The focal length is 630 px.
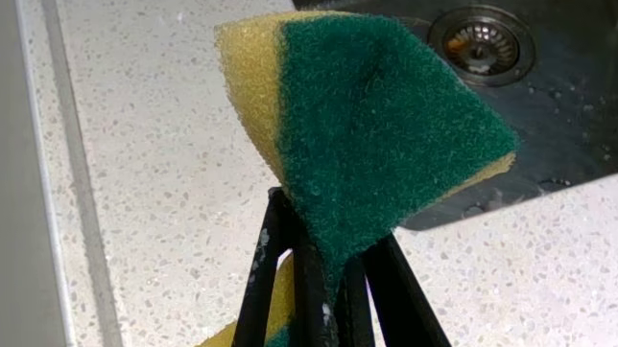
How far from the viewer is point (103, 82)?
34.8 cm

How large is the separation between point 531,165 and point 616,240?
26.5cm

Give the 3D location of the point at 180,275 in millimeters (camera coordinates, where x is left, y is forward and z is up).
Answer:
(63, 301, -50)

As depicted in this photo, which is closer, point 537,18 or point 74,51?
point 74,51

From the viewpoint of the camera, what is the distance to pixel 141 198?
1.045 ft

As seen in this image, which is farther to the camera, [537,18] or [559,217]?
[537,18]

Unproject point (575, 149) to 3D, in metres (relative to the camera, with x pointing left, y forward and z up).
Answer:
(-0.244, 0.604, 0.021)

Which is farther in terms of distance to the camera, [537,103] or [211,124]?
[537,103]

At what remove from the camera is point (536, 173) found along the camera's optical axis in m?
0.591

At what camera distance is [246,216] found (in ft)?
1.038

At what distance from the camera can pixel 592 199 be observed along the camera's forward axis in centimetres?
34.8

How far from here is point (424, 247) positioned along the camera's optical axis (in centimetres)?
32.9

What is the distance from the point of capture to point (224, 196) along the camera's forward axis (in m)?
0.321

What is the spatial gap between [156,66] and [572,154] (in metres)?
0.412

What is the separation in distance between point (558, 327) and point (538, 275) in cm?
2.8

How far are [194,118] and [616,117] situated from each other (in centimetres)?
45.0

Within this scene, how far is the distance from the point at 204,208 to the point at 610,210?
8.46 inches

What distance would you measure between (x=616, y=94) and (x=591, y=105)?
0.096 feet

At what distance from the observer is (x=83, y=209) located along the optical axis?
304mm

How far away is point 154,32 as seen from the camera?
365 millimetres

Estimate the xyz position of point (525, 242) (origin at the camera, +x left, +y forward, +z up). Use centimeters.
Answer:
(-11.2, 33.4, -3.7)
